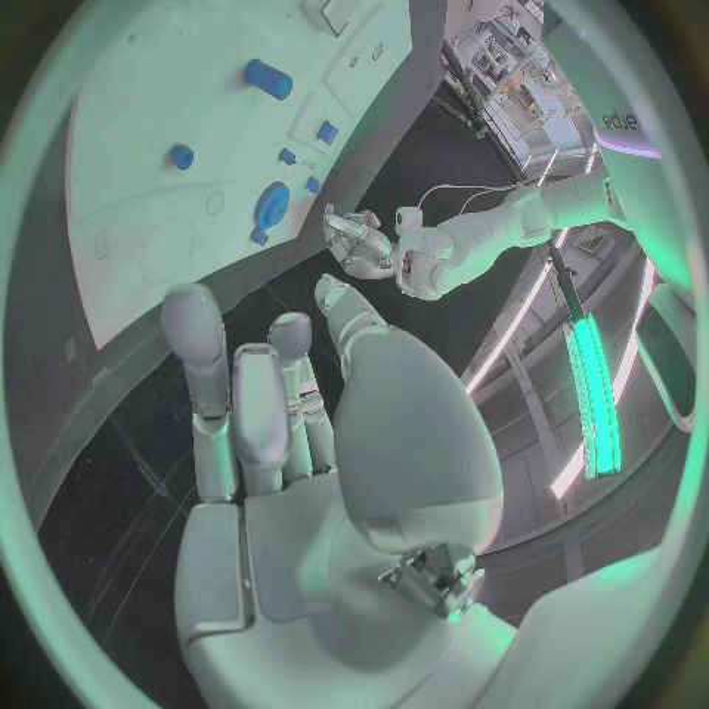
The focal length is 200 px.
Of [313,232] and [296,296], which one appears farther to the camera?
[296,296]

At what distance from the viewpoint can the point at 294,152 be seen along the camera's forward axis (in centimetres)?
20.9

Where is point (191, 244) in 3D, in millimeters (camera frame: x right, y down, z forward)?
(-165, -93, 160)

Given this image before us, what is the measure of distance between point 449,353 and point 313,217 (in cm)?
106.4

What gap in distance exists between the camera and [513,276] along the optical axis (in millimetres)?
1063

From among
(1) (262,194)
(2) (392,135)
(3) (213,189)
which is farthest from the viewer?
(2) (392,135)

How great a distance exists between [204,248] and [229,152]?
0.097m

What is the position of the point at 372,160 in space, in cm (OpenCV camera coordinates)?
(7.3, -44.6, 46.7)

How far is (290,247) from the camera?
428mm

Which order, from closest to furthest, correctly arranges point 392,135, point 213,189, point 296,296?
point 213,189, point 392,135, point 296,296

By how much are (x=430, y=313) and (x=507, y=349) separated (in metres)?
1.899

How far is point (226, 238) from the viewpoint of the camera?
21.0 centimetres

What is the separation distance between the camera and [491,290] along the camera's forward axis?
1.067 metres

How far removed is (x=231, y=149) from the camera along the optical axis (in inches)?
4.83

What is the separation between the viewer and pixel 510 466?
1.849m

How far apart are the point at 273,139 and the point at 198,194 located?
0.098 metres

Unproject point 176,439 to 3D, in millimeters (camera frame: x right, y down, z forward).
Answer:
(-583, 234, 503)

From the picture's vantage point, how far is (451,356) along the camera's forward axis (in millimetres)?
1167

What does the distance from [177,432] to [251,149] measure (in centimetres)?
71.9

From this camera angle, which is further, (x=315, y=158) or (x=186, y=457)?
(x=186, y=457)

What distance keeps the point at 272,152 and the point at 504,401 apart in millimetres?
3066

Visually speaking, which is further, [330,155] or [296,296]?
[296,296]

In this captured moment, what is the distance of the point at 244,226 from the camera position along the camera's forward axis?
0.228 m
